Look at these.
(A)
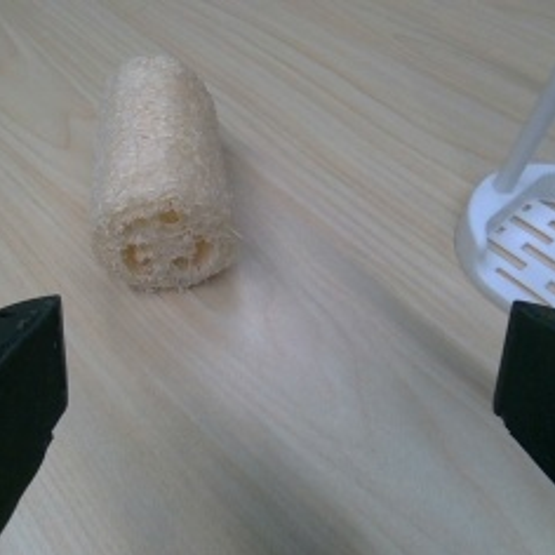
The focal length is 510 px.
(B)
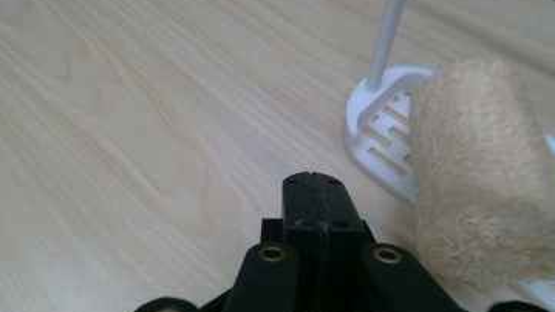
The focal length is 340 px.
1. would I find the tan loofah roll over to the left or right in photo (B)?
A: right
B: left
A
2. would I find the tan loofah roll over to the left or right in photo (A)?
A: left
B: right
A
